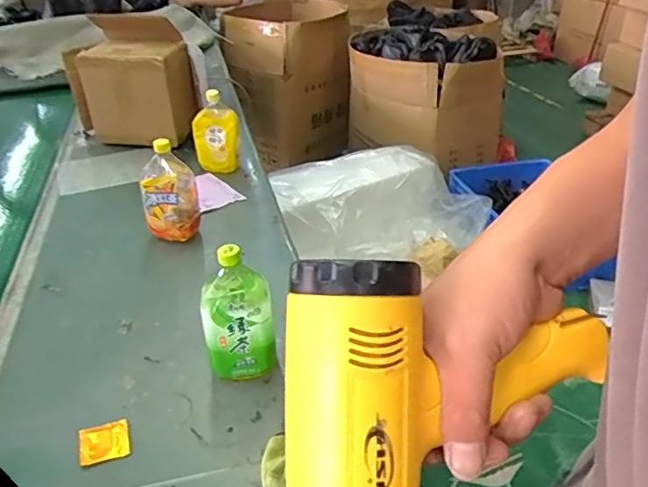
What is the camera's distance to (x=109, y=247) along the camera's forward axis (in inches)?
48.08

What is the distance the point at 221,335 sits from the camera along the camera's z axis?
78.9 centimetres

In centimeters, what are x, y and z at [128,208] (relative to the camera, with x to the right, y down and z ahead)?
(-46.4, -8.4, 134.9)

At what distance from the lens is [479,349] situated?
0.292 meters

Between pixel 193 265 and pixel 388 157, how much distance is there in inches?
46.76

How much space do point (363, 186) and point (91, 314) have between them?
47.48 inches

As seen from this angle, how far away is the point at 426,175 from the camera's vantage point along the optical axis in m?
2.103

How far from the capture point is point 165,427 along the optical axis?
0.767 meters

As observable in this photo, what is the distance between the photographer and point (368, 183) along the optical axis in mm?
2034

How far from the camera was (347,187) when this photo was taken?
6.662ft

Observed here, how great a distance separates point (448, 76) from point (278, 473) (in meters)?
1.929

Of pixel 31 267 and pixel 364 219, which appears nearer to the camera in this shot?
pixel 31 267

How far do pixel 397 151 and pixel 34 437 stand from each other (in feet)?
5.672

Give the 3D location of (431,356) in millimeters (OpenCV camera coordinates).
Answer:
(58, 62, 310)

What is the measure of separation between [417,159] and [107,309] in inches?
56.36

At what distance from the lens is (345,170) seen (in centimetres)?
210.9

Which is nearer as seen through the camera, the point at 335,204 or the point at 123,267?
the point at 123,267

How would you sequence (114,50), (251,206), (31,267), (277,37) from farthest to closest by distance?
1. (277,37)
2. (114,50)
3. (251,206)
4. (31,267)

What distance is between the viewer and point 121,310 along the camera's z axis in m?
0.998

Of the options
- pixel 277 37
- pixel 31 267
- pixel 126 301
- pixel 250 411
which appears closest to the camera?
pixel 250 411

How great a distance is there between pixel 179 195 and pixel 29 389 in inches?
18.31

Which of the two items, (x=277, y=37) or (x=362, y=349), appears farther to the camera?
(x=277, y=37)

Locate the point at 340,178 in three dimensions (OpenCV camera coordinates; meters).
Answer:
(0.059, -0.237, 2.072)
